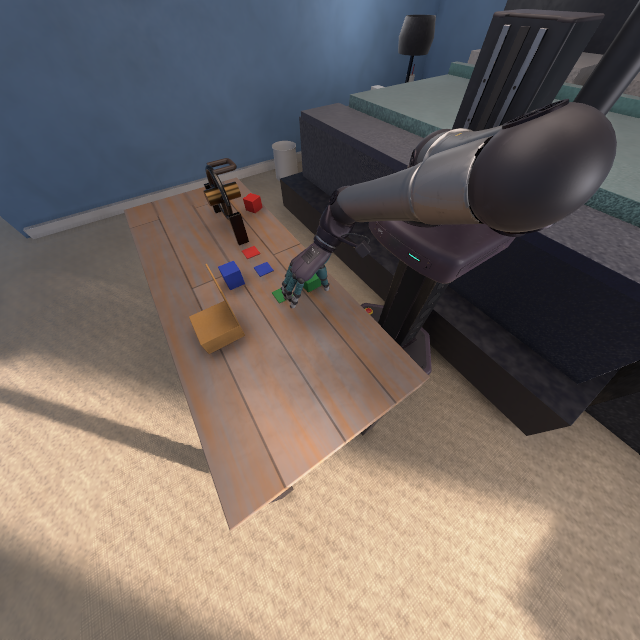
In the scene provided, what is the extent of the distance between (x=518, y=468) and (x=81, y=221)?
374.7 centimetres

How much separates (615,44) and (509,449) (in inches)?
55.53

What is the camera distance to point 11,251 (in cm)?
204.1

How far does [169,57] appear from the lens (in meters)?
1.883

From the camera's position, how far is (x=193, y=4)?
1774mm

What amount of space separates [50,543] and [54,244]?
7.551ft

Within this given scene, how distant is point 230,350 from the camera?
605 millimetres

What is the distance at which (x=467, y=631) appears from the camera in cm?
83.7

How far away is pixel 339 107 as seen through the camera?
5.884 feet

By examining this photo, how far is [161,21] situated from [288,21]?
1067 mm

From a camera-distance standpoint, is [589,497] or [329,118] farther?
[329,118]

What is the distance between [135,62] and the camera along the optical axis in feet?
5.935

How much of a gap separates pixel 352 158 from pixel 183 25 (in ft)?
5.802

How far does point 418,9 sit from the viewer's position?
8.552 ft

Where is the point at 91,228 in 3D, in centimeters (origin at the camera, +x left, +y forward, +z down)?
(214.8, 222.1, -86.0)

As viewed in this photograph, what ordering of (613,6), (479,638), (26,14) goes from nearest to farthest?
1. (479,638)
2. (26,14)
3. (613,6)

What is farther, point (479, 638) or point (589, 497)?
point (589, 497)

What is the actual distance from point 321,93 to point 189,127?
149.9cm

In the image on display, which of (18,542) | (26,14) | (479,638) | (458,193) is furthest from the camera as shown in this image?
(26,14)

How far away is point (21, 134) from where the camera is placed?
1749mm

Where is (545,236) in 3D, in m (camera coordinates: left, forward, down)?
(-0.851, 0.892, -0.315)

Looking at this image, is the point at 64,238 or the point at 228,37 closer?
the point at 228,37

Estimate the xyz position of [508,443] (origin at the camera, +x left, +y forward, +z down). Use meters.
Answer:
(-0.935, 1.172, 0.612)
